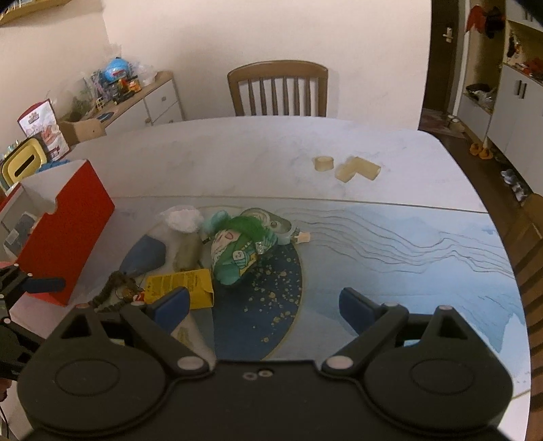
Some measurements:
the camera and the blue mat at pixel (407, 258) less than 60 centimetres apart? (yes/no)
yes

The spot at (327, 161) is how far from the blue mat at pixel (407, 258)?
about 20 centimetres

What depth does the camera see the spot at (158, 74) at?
about 103 centimetres

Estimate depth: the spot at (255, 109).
about 111 centimetres

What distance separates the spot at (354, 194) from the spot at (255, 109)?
about 94 centimetres

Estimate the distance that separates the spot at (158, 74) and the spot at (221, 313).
about 130 centimetres

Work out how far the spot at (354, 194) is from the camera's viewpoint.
about 36 centimetres

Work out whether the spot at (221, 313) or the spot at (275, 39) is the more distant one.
the spot at (275, 39)

